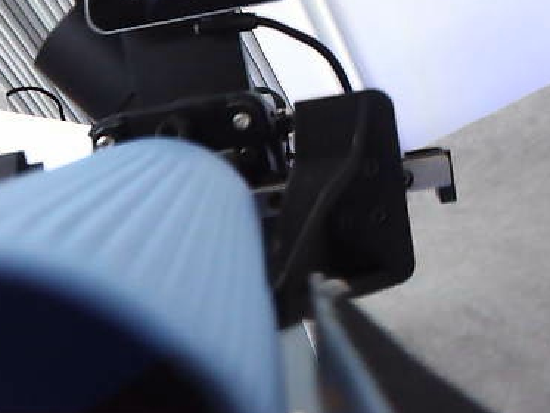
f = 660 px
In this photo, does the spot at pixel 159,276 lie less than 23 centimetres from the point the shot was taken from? Yep
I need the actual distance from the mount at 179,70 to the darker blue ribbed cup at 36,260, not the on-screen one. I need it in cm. 16.1 centimetres
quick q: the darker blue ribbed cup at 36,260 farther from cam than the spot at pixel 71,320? Nope
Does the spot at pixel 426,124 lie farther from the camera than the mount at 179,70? Yep
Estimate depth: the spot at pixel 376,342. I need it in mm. 105 millimetres
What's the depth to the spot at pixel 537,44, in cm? 147.8 centimetres
